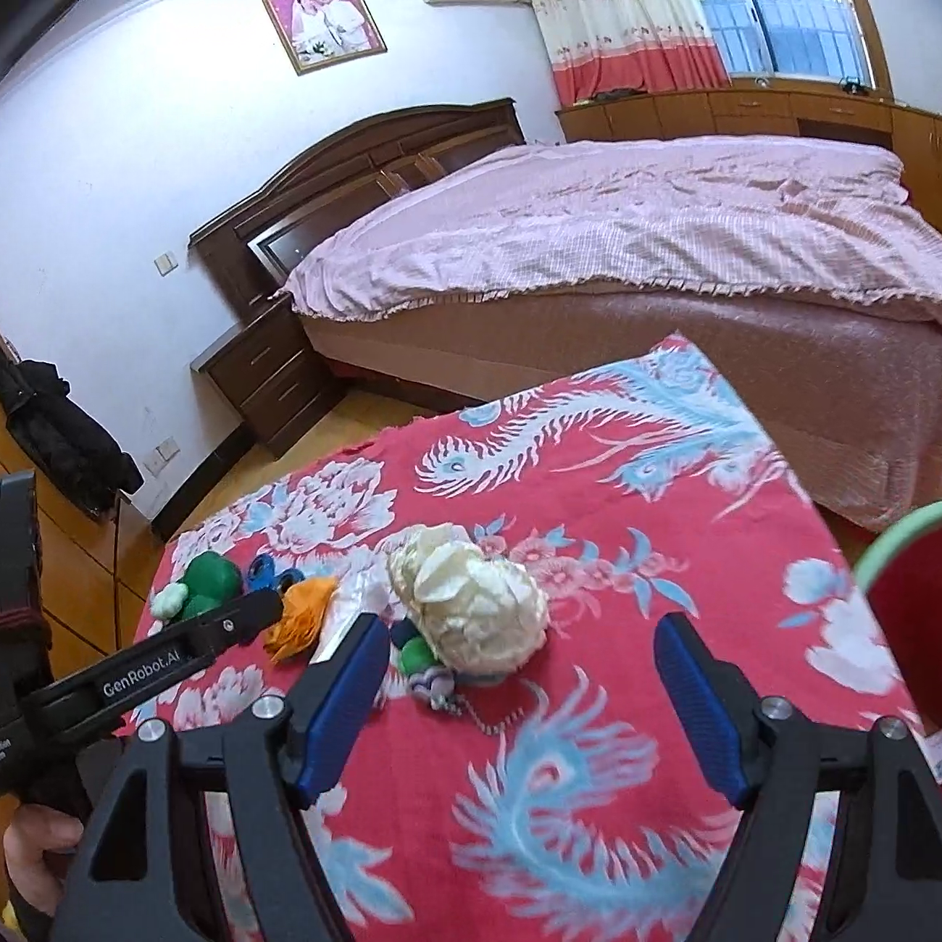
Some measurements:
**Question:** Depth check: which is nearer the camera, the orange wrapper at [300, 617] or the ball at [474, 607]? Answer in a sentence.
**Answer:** The orange wrapper at [300, 617] and the ball at [474, 607] differ in depth, and the closer of them is the ball.

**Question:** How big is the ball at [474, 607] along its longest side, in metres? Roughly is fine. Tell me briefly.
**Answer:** At its longest, the ball at [474, 607] measures roughly 0.07 metres.

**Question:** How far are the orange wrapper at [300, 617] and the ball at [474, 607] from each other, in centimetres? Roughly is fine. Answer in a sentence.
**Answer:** The orange wrapper at [300, 617] and the ball at [474, 607] sit about 12 centimetres from each other.

